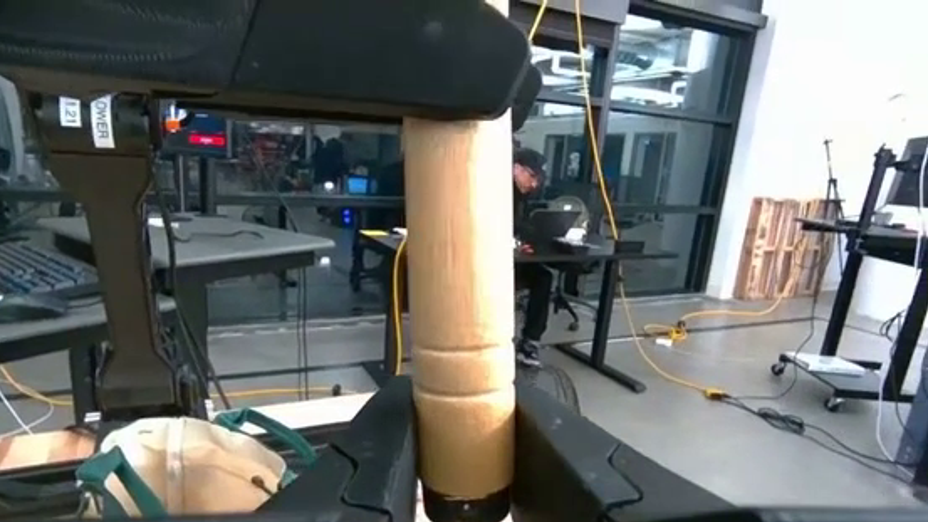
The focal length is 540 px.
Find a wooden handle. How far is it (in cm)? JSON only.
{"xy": [460, 242], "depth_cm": 8.5}
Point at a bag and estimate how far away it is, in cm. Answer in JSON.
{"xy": [177, 467], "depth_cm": 44.2}
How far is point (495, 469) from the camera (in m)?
0.089
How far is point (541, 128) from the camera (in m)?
4.146
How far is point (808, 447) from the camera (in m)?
2.565
